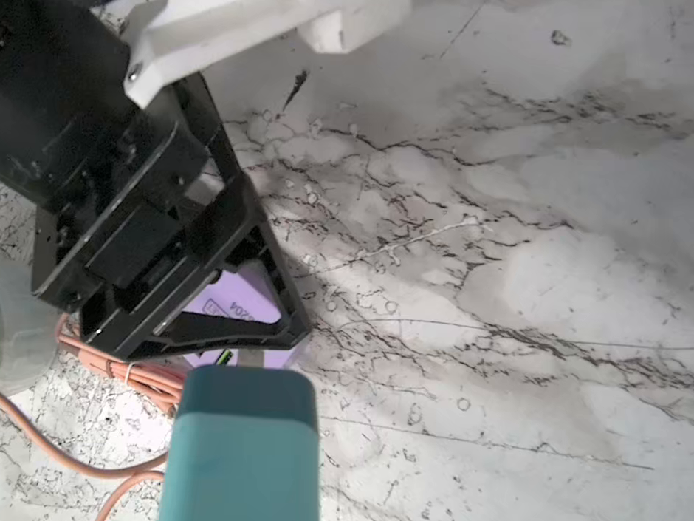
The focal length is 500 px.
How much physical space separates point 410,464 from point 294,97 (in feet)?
0.599

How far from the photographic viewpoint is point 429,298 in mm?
254

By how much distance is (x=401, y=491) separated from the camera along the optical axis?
0.250 metres

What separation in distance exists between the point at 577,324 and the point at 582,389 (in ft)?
0.089

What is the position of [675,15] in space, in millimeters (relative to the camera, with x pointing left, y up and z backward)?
(-127, 90, -250)

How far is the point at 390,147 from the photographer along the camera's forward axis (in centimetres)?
26.0

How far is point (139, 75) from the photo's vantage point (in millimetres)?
130

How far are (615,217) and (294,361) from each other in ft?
0.498

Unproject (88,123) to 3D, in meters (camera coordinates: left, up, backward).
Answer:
(0.071, 0.036, -0.128)

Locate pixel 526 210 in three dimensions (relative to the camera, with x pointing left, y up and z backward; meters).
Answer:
(-0.076, 0.019, -0.251)

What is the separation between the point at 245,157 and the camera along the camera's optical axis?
268mm

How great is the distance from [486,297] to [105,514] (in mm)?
235

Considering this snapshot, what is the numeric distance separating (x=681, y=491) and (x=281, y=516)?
9.05 inches

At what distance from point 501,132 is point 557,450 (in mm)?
136

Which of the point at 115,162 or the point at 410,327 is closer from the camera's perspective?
the point at 115,162

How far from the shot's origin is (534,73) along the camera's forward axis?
0.255m

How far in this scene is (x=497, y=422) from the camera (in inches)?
9.73

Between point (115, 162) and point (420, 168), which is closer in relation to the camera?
point (115, 162)

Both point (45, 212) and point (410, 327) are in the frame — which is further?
point (410, 327)

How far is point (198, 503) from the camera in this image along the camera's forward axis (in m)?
0.067

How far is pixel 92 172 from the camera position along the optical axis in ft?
0.437
